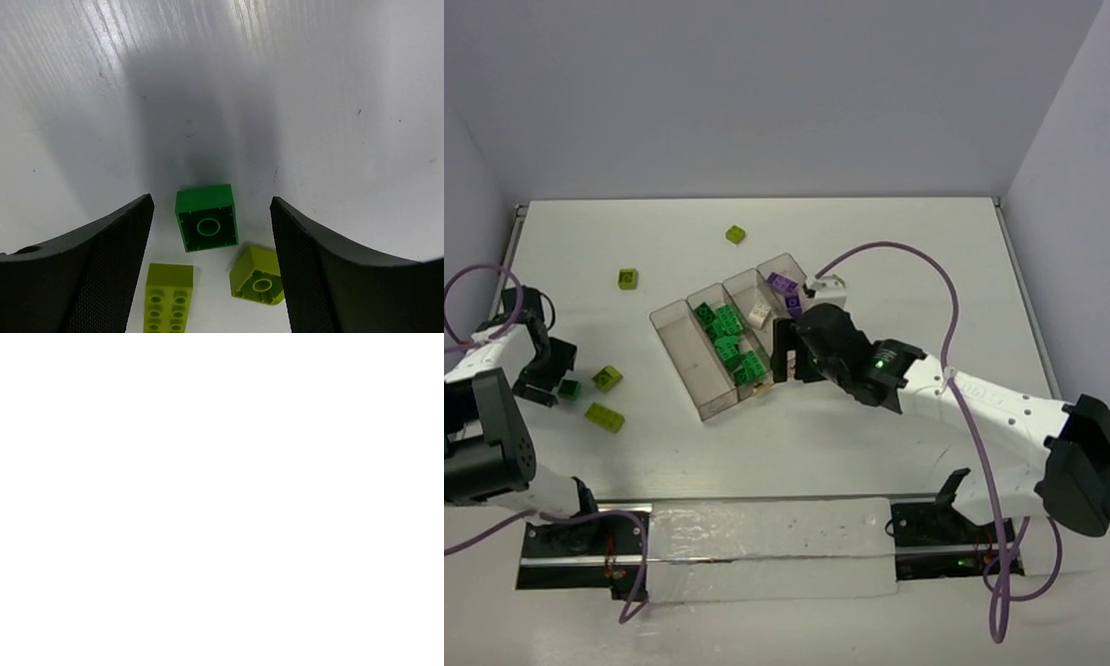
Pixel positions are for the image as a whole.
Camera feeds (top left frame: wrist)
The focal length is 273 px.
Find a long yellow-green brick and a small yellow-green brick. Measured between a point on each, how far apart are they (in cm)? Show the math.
Long yellow-green brick: pixel (168, 299), depth ≈ 18.3 cm
Small yellow-green brick: pixel (258, 281), depth ≈ 18.5 cm
Difference across the image ≈ 6.3 cm
Depth difference = 18.5 − 18.3 = 0.2 cm
Distance = √(difference across the image² + depth difference²) = √(6.3² + 0.2²) = 6.3 cm
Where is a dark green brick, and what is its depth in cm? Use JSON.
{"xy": [206, 224], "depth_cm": 15.3}
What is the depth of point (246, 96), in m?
0.138
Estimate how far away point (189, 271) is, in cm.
19.1
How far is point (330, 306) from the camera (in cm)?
7.0
